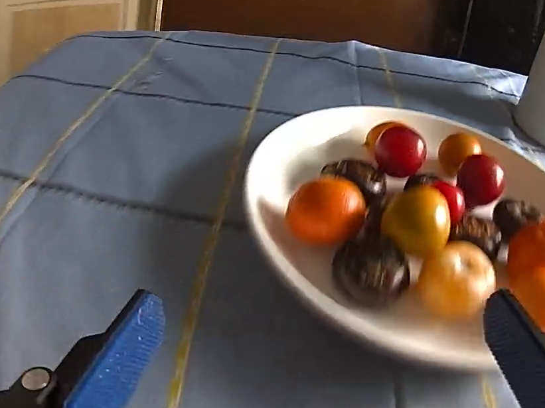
After swapping the orange at x=326, y=208 with the dark red fruit at x=481, y=178, is the orange at x=326, y=208 on the right or left side of the dark red fruit at x=481, y=178, as seen by the camera?
Right
To move the dark red fruit at x=481, y=178 closer to the middle of the picture, which way would it have to go, left or right?
Left
